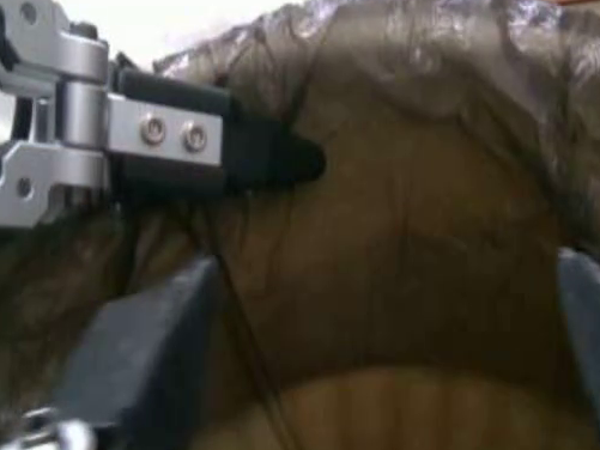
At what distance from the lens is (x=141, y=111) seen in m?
0.134

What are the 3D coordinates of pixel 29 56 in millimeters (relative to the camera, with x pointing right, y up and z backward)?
(-52, 24, -119)

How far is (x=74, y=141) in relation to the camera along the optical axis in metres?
0.126

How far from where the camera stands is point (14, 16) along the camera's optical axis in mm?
117

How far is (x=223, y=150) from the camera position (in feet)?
0.461

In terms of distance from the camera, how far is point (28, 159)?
12.3 centimetres

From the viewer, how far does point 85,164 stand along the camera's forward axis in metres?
0.126

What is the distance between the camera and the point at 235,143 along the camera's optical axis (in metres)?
0.142

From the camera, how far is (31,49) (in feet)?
0.388

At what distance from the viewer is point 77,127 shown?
4.92 inches
